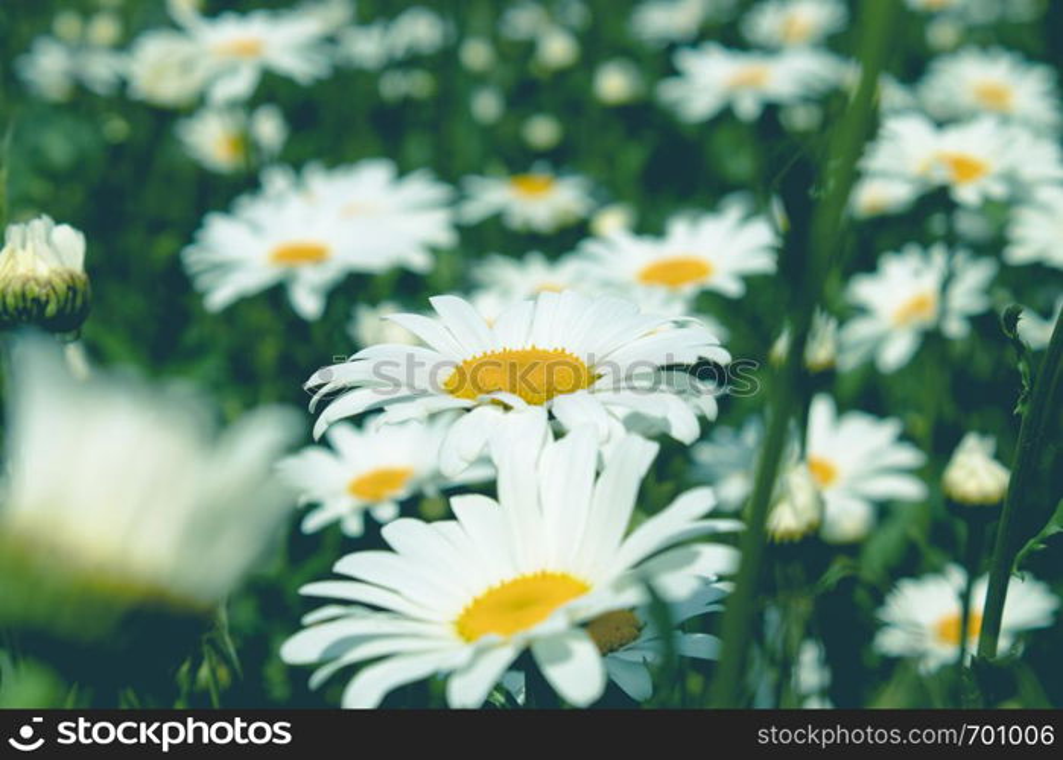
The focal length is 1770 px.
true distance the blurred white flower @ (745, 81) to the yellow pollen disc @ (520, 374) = 30.8 cm
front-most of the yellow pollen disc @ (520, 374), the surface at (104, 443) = The surface at (104, 443)
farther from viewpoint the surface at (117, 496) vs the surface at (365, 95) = The surface at (365, 95)
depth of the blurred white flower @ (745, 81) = 51.0 cm
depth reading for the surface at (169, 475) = 13.7 cm
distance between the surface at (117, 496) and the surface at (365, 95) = 46.1 cm
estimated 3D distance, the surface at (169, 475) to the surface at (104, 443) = 0.6 cm
